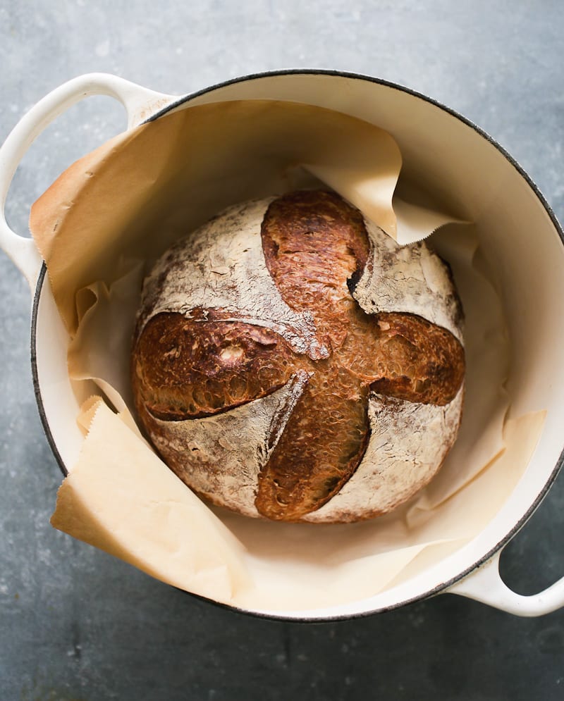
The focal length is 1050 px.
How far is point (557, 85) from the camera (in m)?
0.653
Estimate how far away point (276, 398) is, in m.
0.553
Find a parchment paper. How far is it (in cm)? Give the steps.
Position in the image: (101, 323)
Opposite edges: (146, 125), (362, 597)
Size in the image = √((362 − 146)² + (597 − 125)²) = 519 px
Real size ≈ 28.7 cm
Distance from the camera = focal length × real size / size in the image = 1050 × 28.7 / 519 = 58.1 cm
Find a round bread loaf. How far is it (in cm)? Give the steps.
Position in the image: (300, 362)
Opposite edges: (145, 280), (452, 441)
Size in the image = √((452 − 145)² + (441 − 280)²) = 347 px
Real size ≈ 18.7 cm
Distance from the camera = focal length × real size / size in the image = 1050 × 18.7 / 347 = 56.6 cm
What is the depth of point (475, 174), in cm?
56.9
